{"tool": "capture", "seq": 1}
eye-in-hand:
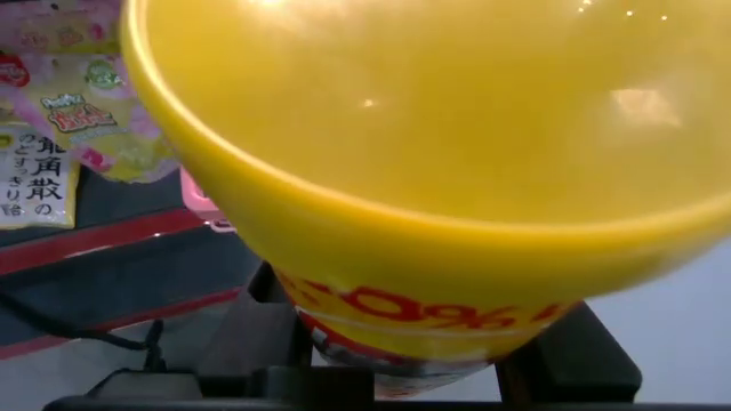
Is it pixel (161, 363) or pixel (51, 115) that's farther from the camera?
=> Pixel (161, 363)
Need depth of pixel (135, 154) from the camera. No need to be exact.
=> Approximately 53 cm
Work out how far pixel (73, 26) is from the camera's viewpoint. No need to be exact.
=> Approximately 47 cm
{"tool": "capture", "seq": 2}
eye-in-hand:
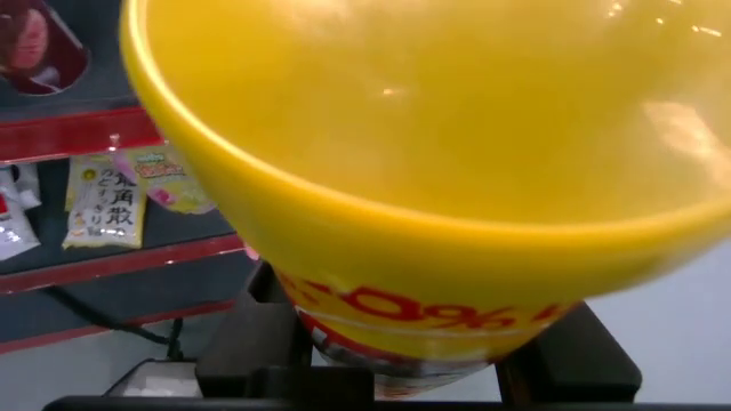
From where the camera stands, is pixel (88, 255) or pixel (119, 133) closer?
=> Pixel (119, 133)
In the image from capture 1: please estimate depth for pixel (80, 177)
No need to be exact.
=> Approximately 58 cm
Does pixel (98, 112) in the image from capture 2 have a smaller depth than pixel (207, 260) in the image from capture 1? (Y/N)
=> Y
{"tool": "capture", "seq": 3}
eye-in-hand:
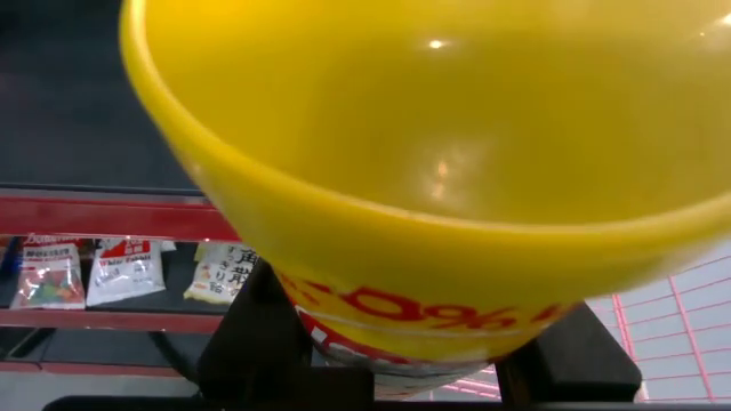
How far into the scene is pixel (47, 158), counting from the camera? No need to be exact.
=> Approximately 32 cm
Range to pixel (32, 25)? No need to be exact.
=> Approximately 43 cm
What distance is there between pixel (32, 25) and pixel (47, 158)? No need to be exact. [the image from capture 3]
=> Approximately 22 cm
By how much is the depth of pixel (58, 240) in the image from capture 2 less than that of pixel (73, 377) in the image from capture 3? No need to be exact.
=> 38 cm
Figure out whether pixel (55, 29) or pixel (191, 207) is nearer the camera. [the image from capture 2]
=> Pixel (55, 29)
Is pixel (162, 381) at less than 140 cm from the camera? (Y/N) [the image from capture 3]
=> Y
